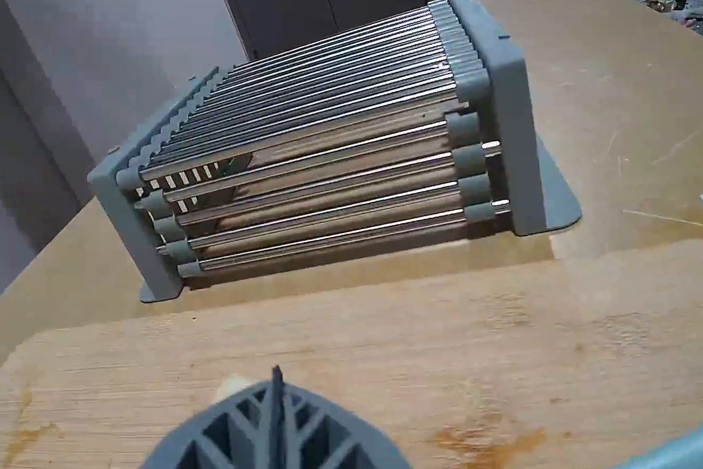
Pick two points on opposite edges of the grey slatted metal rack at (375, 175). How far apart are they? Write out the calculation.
True span ≈ 22.6 cm
Edges: (120, 237), (530, 100)
Apparent span = √((530 − 120)² + (237 − 100)²) = 432 px
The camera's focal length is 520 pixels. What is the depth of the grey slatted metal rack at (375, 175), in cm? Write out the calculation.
Depth = focal length × true span ÷ apparent span = 520 × 22.6 ÷ 432 = 27.2 cm
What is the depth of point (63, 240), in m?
0.49
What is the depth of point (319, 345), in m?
0.21
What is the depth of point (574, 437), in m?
0.14
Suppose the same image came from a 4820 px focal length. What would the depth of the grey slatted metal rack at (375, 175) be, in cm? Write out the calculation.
Depth = focal length × true span ÷ apparent span = 4820 × 22.6 ÷ 432 = 252.2 cm
